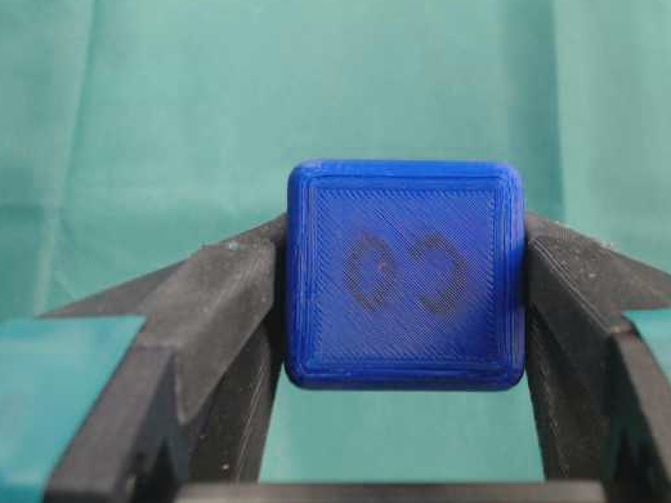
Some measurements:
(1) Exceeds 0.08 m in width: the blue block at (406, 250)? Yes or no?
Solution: No.
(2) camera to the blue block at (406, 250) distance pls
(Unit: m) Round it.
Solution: 0.14 m.
